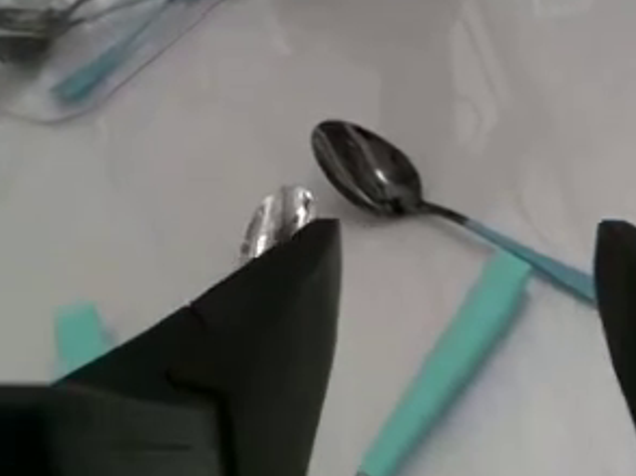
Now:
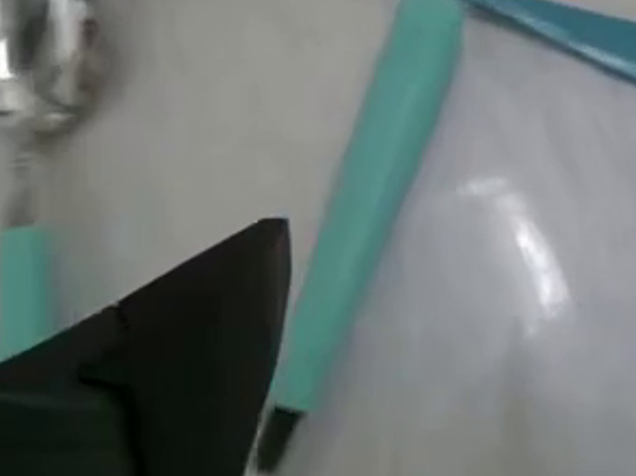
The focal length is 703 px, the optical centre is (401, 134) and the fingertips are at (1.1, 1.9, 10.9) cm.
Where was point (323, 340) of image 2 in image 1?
[401, 443]
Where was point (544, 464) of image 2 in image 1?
out of view
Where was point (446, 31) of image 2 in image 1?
[517, 280]
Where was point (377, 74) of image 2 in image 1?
[468, 298]
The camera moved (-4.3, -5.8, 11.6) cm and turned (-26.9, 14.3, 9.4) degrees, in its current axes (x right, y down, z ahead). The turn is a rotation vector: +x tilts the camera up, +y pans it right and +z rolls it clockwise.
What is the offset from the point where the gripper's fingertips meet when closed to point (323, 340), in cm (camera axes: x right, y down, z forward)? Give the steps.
Match in image 1: (401, 443)
Lens distortion: small
Without the rotation = (401, 443) rotated by (26.9, -14.3, -9.4) degrees = (249, 108)
Parallax in y = 108 − 340 = -232 px
Pixels from centre = 108 − 134 = -26 px
Depth = (focal length × move down − pixels from centre × move ahead) / parallax = (703 × (-5.8) − (-26) × 11.6) / (-232) = (-4077.4 − (-301.6)) / (-232) = -3775.8 / (-232) = 16.3 cm
Right of the camera = (x − centre x) × depth / focal length = (323 − 401) × 16.3 / 703 = -1.8 cm
Down from the camera = (y − centre y) × depth / focal length = (340 − 134) × 16.3 / 703 = 4.8 cm
From the fingertips = (right, down, depth) − fingertips = (-1.8, 4.8, 16.3) − (1.1, 1.9, 10.9) = (-2.9, 2.9, 5.4) cm
If I closed now, would that point be between the fingertips? no
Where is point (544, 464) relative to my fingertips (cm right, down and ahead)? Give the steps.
Match in image 1: out of view, so can't triangulate
Estimated depth ≈ 16.4 cm
Right of the camera = (x − centre x) × depth / focal length = (544 − 401) × 16.4 / 703 = 3.3 cm
Down from the camera = (y − centre y) × depth / focal length = (464 − 134) × 16.4 / 703 = 7.7 cm
From the fingertips = (right, down, depth) − fingertips = (3.3, 7.7, 16.4) − (1.1, 1.9, 10.9) = (2.2, 5.8, 5.5) cm
If I closed now, would that point be between the fingertips? no
